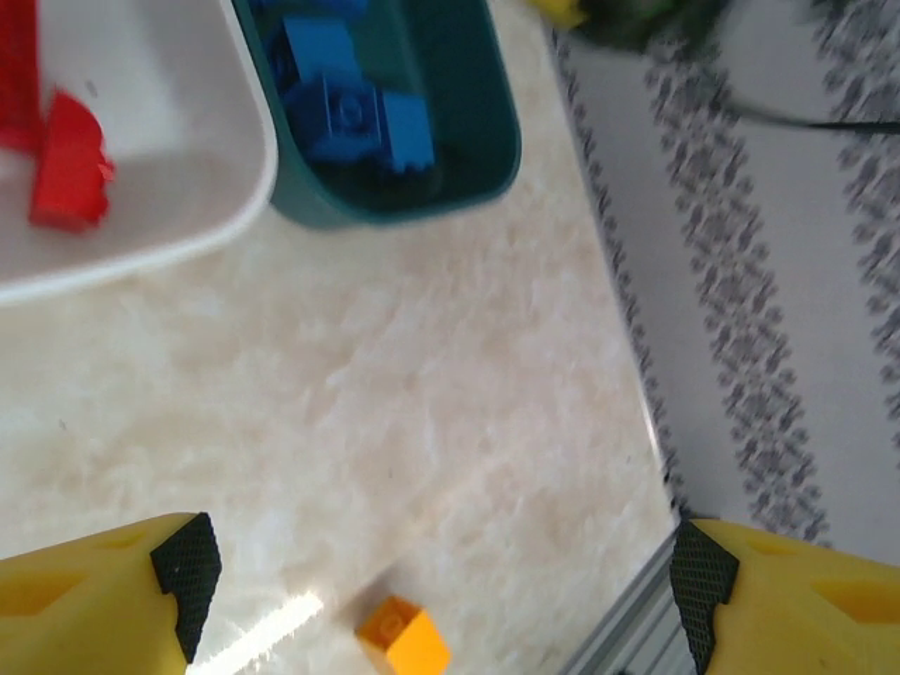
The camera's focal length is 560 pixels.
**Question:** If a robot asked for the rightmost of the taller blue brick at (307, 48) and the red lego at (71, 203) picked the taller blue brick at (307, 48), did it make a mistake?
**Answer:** no

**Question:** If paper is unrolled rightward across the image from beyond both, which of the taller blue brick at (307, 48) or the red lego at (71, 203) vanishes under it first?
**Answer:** the red lego

